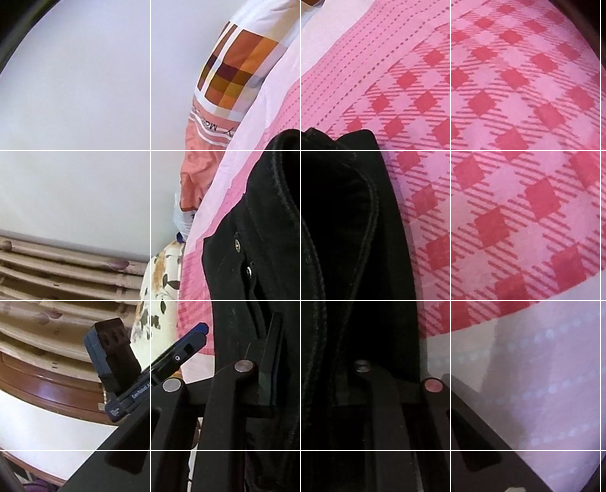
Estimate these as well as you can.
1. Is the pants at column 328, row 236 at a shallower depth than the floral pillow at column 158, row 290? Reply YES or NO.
YES
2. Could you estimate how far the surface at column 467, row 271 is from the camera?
7.9 cm
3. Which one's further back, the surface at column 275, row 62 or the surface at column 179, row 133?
the surface at column 179, row 133
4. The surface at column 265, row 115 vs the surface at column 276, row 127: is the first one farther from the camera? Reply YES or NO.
YES
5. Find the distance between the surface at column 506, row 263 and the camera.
6.5 cm
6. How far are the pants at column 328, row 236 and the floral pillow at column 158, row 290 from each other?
90.6 cm
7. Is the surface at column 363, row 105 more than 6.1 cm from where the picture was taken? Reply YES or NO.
YES
